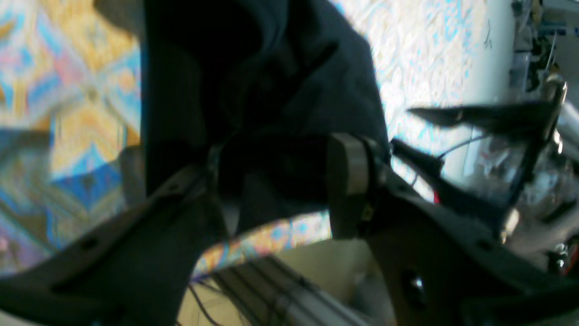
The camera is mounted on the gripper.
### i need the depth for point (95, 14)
0.140 metres

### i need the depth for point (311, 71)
0.219 metres

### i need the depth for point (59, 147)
0.140 metres

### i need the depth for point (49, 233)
0.142 metres

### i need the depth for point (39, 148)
0.134 metres

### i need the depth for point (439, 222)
0.066 metres

